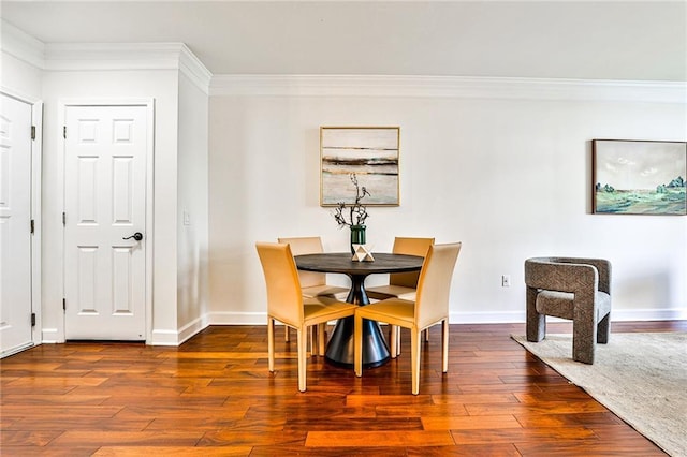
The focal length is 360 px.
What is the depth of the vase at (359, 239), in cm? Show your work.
Edge pixels: (352, 225), (352, 254)
True span ≈ 22.7 cm
Span in pixels = 254 - 225 = 29 px
Depth = focal length * true span / span in pixels = 360 * 22.7 / 29 = 281.8 cm
